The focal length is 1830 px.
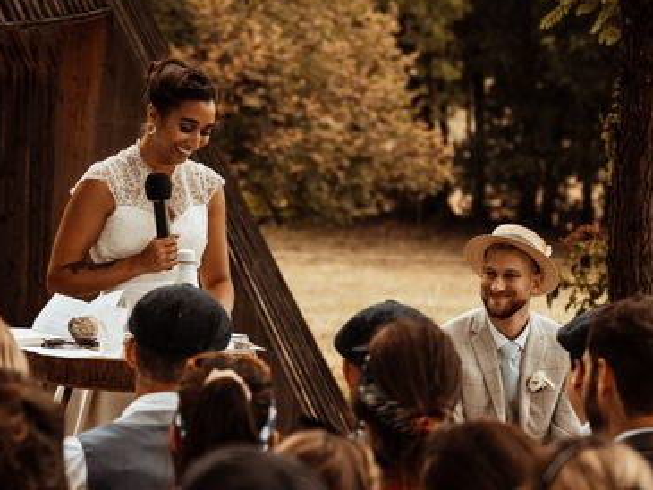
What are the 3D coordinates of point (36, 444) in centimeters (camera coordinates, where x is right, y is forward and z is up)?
(-55, 349, -38)

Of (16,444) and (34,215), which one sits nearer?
(16,444)

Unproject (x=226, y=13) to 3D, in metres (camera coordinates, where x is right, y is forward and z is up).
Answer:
(-1.54, 28.26, 3.57)

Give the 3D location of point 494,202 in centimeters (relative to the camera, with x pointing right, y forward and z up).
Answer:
(427, 4627, 107)

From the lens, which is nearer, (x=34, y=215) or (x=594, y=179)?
(x=34, y=215)

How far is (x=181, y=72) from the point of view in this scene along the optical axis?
23.6 feet

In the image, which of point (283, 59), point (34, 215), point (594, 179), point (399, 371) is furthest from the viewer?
point (594, 179)

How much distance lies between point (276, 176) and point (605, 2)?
18649 millimetres

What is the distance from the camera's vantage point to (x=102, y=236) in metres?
7.43

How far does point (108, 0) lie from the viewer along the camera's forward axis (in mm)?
10623

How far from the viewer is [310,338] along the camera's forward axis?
35.9 ft

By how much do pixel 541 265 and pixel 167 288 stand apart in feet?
9.17

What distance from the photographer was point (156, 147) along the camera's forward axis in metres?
7.34

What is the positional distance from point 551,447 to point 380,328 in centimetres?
144

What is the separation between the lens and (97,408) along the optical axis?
7.46 metres

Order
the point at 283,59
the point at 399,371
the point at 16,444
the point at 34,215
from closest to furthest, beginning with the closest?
the point at 16,444, the point at 399,371, the point at 34,215, the point at 283,59

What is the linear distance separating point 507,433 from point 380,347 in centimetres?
75

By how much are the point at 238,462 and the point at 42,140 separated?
26.4ft

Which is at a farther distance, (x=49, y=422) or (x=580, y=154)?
(x=580, y=154)

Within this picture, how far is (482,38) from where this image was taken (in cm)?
4360

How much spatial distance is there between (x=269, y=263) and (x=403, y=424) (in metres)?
6.51

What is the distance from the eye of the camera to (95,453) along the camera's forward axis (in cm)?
479

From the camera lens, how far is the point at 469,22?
44.3 meters
